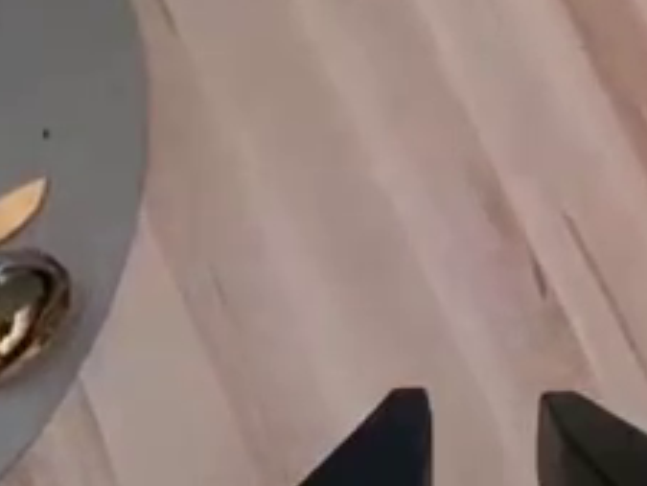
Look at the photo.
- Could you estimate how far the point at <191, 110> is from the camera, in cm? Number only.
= 37.1
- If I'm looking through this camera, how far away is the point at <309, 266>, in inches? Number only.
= 14.1
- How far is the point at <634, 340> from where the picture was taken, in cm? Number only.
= 35.8
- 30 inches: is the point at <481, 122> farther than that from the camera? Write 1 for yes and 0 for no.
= 0
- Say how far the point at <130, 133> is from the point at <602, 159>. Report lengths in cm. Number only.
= 18.7
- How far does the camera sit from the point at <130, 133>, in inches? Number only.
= 14.5
